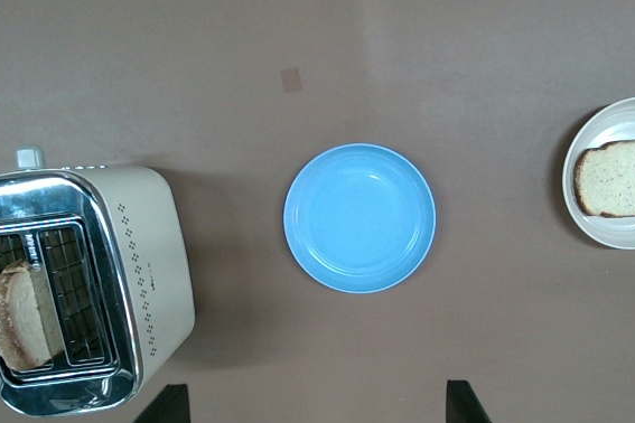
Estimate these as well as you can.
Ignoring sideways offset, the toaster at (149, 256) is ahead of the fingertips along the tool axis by 31.7cm.
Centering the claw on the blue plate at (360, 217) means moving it 2.5cm to the right and 3.8cm up.
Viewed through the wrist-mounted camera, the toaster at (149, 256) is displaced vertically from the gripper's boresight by 0.2cm up.
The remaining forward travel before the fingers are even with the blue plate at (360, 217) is 42.6cm.
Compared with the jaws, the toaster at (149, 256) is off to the left.
